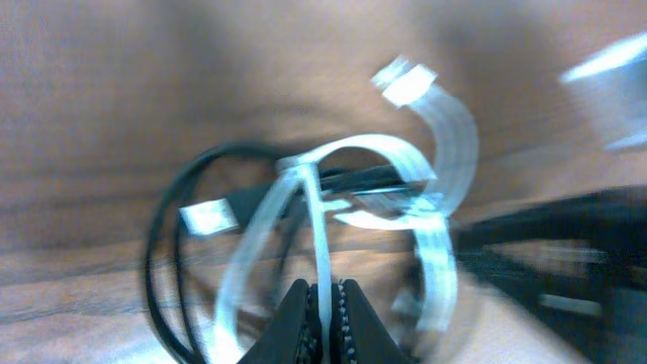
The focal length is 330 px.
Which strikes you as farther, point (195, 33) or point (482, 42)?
point (482, 42)

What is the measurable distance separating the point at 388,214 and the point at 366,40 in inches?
4.43

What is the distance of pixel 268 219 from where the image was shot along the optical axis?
169 millimetres

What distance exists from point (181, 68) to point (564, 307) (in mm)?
196

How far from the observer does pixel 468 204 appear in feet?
0.763

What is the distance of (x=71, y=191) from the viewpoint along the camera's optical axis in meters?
0.136

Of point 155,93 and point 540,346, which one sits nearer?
point 155,93

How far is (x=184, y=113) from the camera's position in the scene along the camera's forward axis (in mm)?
159

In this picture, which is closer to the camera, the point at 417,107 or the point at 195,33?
the point at 195,33

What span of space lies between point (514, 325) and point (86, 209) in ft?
0.902

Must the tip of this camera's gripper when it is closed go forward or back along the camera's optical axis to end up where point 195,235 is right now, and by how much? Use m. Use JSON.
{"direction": "forward", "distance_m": 0.059}

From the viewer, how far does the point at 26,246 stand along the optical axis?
128mm

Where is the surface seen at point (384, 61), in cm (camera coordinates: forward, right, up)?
(21.7, 3.9, 8.0)

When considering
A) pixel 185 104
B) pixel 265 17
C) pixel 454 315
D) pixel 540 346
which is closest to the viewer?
pixel 185 104

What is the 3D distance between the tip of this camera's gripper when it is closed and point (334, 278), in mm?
88

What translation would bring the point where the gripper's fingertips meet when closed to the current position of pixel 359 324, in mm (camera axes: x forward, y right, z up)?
(-28, 8, 5)

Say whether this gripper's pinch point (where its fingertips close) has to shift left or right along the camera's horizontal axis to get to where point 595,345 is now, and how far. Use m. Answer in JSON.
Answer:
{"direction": "right", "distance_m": 0.097}

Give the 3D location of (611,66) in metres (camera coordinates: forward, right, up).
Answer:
(0.125, 0.110, 0.045)

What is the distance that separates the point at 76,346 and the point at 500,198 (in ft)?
0.875

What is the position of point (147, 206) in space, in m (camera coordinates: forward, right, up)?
(0.147, -0.081, -0.011)

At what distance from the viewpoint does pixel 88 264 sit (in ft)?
0.445

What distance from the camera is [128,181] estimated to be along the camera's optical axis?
0.478ft

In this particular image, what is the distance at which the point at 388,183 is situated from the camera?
0.203 meters

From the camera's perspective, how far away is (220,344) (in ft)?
0.500

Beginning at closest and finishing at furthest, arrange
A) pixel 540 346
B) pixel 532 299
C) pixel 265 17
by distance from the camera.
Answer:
pixel 532 299 < pixel 265 17 < pixel 540 346

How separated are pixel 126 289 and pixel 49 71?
3.89 inches

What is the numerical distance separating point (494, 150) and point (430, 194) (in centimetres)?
7.8
